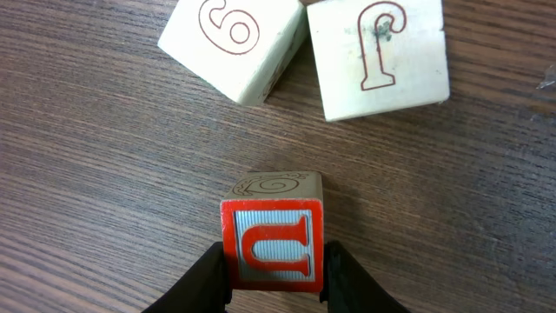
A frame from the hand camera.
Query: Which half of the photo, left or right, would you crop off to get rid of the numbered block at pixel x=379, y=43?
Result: right
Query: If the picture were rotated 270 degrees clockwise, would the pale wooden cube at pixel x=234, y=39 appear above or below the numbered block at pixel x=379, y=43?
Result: below
